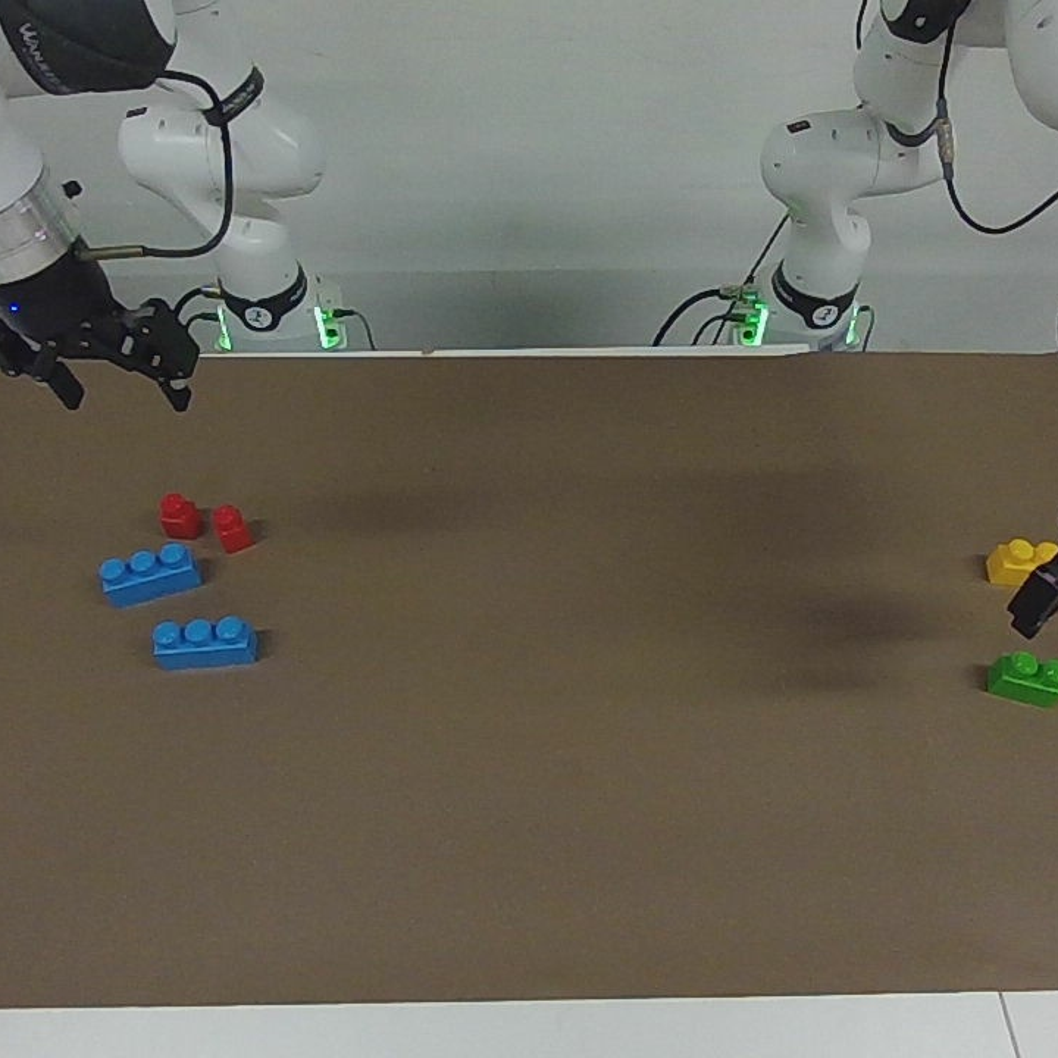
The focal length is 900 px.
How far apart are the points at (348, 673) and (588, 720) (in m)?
0.260
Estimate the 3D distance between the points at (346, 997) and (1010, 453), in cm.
98.6
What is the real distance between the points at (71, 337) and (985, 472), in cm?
101.9
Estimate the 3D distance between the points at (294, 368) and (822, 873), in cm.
89.0
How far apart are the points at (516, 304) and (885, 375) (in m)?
0.960
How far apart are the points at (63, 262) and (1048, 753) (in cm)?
97.8
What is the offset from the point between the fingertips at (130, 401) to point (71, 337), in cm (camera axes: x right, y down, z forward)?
-0.5, -3.5, -8.1
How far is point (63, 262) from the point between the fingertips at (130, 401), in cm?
16.0
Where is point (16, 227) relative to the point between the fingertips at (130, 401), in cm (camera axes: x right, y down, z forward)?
2.0, -7.9, -18.9
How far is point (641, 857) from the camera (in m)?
0.858
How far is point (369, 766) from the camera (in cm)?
90.3
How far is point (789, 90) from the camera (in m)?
1.610
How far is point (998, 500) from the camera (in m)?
1.106
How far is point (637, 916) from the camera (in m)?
0.826
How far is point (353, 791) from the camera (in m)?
0.887
